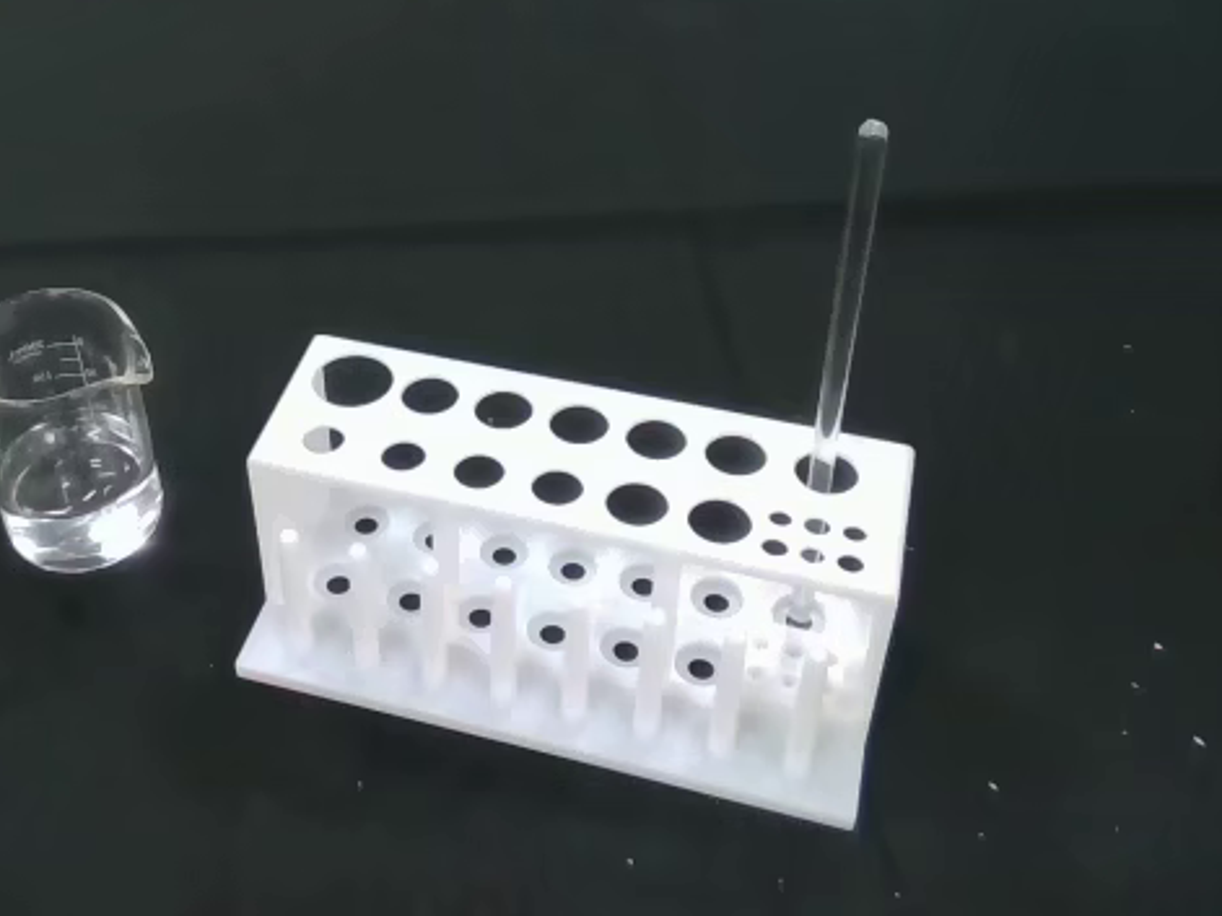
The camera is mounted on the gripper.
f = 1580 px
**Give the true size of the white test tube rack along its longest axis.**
22.7 centimetres

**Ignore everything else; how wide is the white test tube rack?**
13.2 centimetres

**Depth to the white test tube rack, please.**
54.5 centimetres

